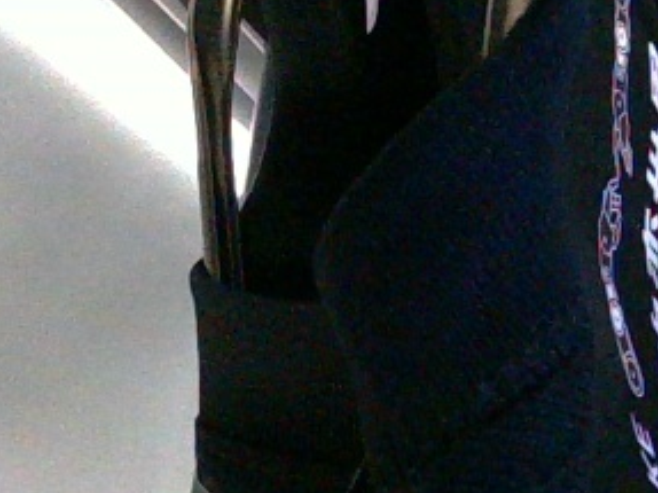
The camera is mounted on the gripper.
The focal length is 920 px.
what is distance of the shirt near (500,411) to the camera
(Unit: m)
0.064 meters
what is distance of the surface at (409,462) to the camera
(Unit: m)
0.064 meters
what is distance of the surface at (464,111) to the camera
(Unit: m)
0.070 meters
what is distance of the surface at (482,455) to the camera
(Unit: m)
0.063 meters
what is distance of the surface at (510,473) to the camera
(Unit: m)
0.063 meters
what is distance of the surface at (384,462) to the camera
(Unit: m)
0.066 meters
